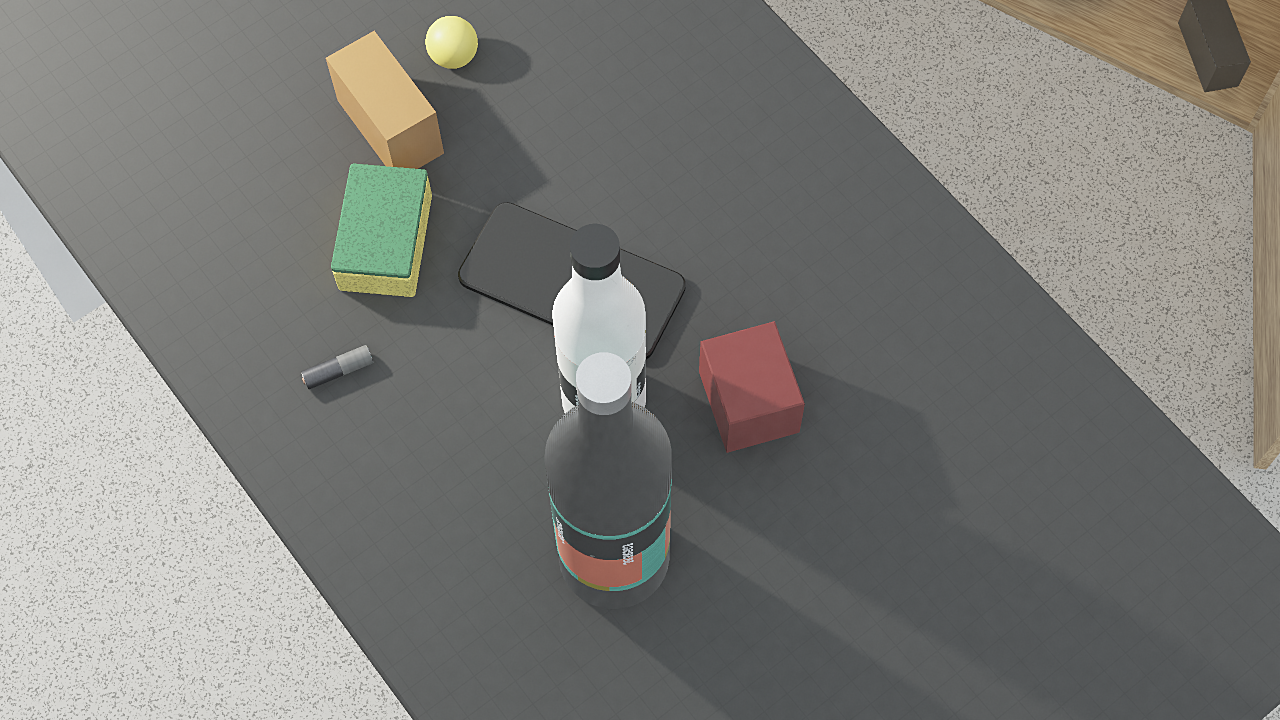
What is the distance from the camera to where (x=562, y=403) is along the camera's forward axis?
1.332m

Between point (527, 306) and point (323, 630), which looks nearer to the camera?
point (527, 306)

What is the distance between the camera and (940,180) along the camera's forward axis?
2256 mm

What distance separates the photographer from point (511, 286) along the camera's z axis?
1368 millimetres

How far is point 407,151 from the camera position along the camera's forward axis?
4.564ft

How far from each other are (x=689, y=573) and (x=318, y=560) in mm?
255

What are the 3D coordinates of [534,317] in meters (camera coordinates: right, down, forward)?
(-0.077, -0.031, 1.365)

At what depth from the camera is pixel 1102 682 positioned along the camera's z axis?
1252 mm

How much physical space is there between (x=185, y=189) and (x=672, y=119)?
1.217 ft

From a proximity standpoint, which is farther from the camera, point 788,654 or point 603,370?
point 788,654

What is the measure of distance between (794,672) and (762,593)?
0.058 meters

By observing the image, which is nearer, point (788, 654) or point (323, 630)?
point (788, 654)

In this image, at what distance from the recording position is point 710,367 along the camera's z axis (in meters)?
1.292

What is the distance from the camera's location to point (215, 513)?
208.7 cm

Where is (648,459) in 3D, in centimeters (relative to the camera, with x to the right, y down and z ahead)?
(0.5, 5.8, 109.4)

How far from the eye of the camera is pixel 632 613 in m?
1.274

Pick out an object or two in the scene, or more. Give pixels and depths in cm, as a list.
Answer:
- ball (451, 42): 142.3 cm

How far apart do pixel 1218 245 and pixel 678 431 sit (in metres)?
1.119
